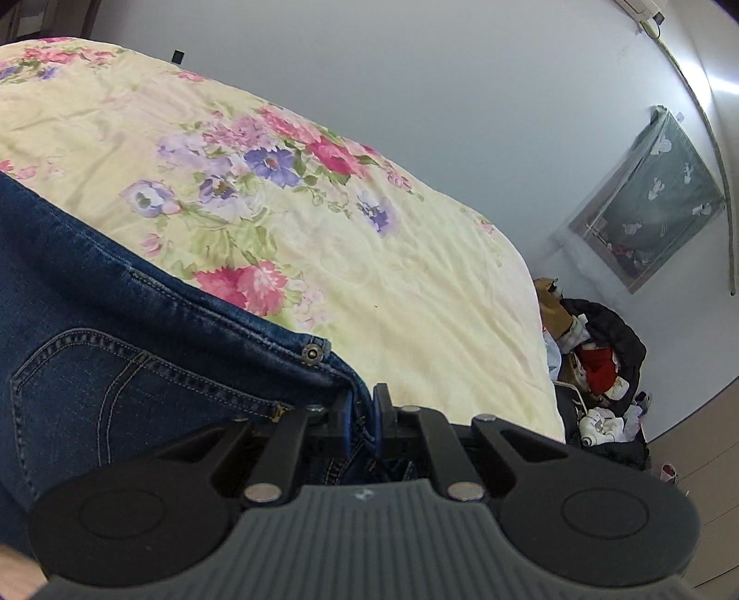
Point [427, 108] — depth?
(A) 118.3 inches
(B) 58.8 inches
(B) 58.8 inches
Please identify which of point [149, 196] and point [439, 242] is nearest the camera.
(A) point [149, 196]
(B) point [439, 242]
(A) point [149, 196]
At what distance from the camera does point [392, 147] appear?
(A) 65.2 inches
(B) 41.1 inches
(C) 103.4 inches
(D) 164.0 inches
(A) 65.2 inches
